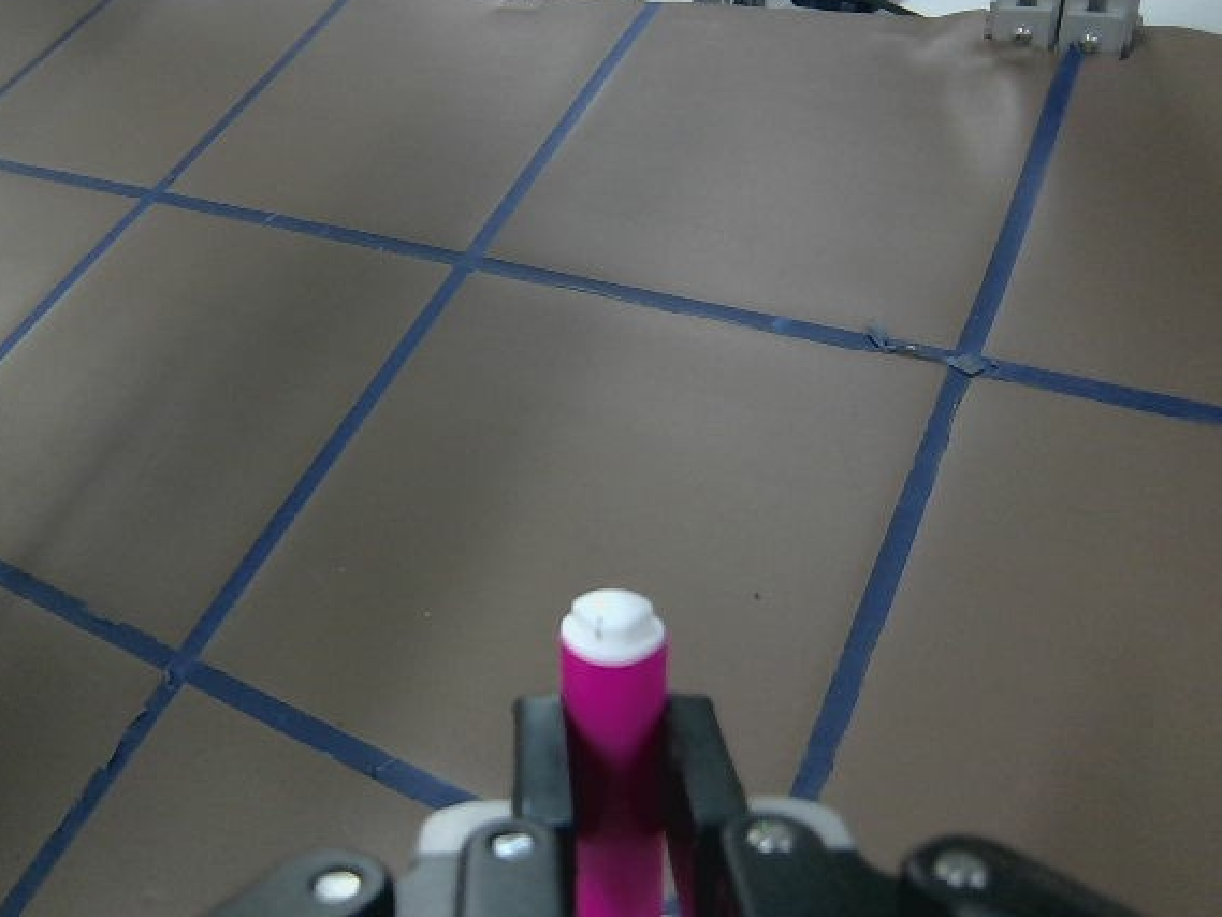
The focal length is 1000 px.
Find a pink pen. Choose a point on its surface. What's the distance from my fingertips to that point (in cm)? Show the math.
Where the fingertips would meet: pixel (612, 761), depth ≈ 16.0 cm
Pink pen: pixel (613, 638), depth ≈ 13.6 cm
Forward = object depth - fingertip depth = 13.6 - 16.0 = -2.4 cm
Right of the fingertips ≈ -0.2 cm
Down from the fingertips ≈ -2.5 cm
Total distance = √(forward² + right² + down²) = √((-2.4)² + (-0.2)² + (-2.5)²) = 3.5 cm
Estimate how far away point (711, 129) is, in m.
0.541
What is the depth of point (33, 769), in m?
0.395
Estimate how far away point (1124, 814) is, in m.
0.298
